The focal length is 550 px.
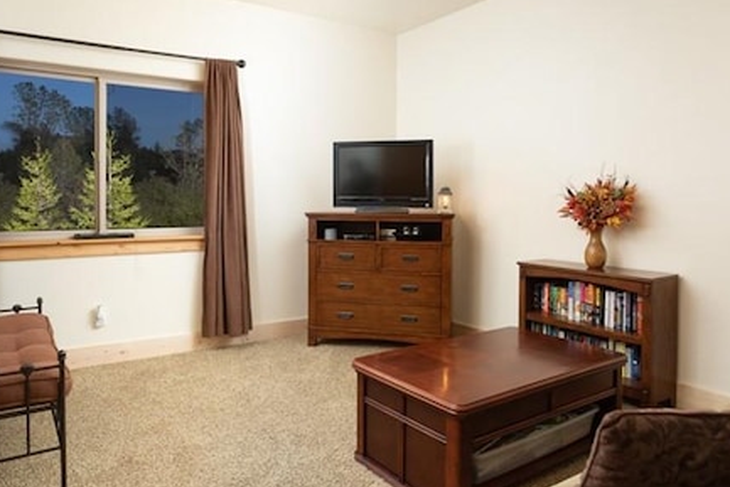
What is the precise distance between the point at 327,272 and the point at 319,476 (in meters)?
2.08

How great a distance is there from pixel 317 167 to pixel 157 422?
2462 millimetres

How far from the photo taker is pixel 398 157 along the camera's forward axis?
166 inches

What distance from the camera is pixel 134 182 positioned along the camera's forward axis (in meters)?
3.96

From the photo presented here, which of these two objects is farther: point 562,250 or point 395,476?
point 562,250

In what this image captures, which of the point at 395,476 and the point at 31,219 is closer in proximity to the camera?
the point at 395,476

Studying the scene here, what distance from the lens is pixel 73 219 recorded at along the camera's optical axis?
375cm

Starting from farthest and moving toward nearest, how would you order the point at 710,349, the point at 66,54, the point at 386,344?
the point at 386,344 > the point at 66,54 > the point at 710,349

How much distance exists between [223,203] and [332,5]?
172 cm

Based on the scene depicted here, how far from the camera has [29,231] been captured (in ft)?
11.8

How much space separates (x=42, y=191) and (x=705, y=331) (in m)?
4.06

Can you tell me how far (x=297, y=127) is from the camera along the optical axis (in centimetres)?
447

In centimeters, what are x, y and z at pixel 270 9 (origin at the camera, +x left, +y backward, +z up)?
(73, -425, 181)

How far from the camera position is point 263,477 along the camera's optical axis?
2.23 meters

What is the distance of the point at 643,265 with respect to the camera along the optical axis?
10.6 ft

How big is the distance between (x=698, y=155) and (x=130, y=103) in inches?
143

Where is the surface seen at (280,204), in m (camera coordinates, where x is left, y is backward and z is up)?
(0.68, -4.42, 0.31)

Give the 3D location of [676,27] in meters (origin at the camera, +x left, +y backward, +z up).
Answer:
(-1.69, -3.02, 1.17)

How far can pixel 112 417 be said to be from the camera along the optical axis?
9.24ft

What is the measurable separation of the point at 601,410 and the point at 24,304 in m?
3.35

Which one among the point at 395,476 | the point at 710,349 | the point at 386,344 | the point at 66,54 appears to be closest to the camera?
the point at 395,476

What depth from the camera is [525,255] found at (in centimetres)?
390

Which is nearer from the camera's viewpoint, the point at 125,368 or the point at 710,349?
the point at 710,349
